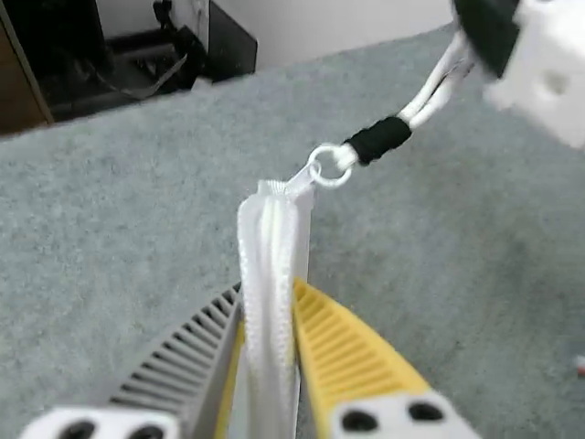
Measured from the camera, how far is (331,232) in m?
0.397

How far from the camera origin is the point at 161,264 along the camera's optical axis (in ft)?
1.160

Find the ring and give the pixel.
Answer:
[324,167]

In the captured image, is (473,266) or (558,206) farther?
(558,206)

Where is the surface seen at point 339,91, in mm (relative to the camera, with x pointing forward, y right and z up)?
(535, 73, 159)

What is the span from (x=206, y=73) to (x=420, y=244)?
52.22 inches

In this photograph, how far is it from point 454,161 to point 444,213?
3.39 inches

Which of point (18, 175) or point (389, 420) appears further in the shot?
point (18, 175)

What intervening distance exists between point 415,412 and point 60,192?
38.8cm

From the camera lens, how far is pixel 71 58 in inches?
59.03

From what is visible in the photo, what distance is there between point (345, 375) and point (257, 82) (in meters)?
0.480

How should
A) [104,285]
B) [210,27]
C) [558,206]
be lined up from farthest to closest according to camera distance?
[210,27]
[558,206]
[104,285]

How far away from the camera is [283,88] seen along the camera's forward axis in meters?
0.523

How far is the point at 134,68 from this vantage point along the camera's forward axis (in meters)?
1.573

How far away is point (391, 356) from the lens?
93mm

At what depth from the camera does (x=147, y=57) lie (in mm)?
1620

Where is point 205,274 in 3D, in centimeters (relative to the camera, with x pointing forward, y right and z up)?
(35.2, -6.6, -5.1)

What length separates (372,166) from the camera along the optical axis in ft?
1.511
